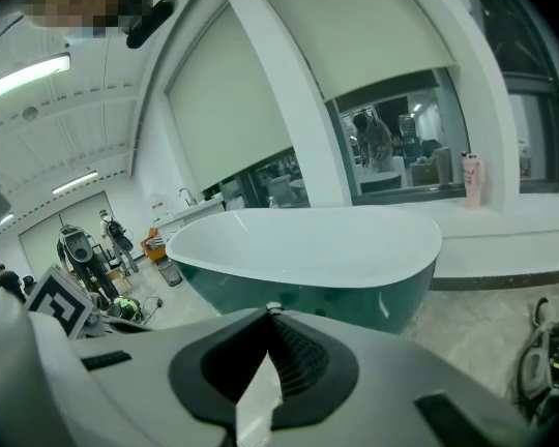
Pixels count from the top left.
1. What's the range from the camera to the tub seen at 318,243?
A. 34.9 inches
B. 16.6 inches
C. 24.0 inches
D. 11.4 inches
A
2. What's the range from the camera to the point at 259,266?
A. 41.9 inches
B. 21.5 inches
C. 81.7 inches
A
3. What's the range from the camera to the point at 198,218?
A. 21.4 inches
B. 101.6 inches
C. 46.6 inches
C
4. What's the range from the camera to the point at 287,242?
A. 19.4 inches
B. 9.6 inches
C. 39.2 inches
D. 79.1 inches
C
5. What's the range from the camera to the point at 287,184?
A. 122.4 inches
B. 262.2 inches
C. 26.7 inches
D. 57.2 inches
D
